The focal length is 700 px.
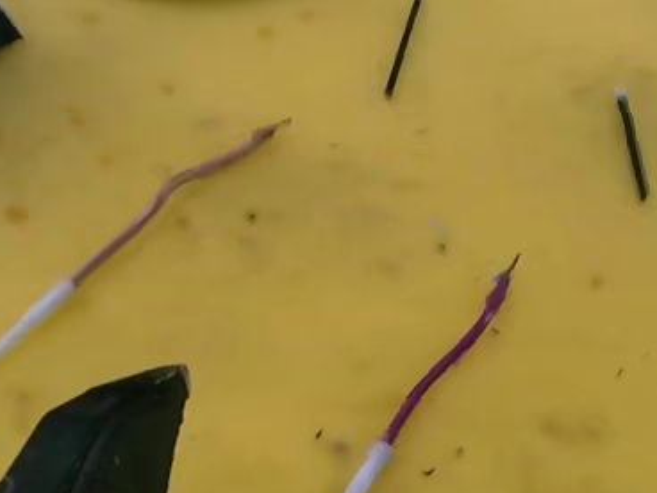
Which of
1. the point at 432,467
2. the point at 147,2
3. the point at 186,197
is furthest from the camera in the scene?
the point at 147,2

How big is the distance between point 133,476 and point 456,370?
12.5cm

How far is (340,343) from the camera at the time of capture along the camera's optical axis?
0.192 meters

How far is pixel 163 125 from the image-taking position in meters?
0.229

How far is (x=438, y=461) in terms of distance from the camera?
0.176 meters

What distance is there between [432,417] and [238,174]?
0.096 metres

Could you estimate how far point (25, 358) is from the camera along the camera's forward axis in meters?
0.181

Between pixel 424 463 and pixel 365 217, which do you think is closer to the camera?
pixel 424 463

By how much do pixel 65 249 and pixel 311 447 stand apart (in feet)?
0.291

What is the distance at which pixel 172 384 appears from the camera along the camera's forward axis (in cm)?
9.9

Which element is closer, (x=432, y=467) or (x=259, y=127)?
(x=432, y=467)

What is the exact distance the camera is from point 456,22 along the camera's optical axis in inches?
10.83

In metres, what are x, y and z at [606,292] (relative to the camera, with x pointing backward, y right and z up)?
(-0.211, 0.086, -0.014)

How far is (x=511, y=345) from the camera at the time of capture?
0.197 metres

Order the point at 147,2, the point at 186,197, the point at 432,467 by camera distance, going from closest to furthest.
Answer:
the point at 432,467 < the point at 186,197 < the point at 147,2

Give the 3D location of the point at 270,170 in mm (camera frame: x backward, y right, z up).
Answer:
(-224, -18, 23)

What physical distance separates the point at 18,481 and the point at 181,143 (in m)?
0.167

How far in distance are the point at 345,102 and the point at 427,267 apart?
0.227 feet

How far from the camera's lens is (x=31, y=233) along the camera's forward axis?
202 millimetres

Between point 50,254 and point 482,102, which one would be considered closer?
point 50,254

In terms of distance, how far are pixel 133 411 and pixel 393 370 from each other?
4.54 inches

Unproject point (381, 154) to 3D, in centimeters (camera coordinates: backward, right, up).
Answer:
(-23.3, 1.8, 3.0)

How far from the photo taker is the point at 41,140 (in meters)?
0.221
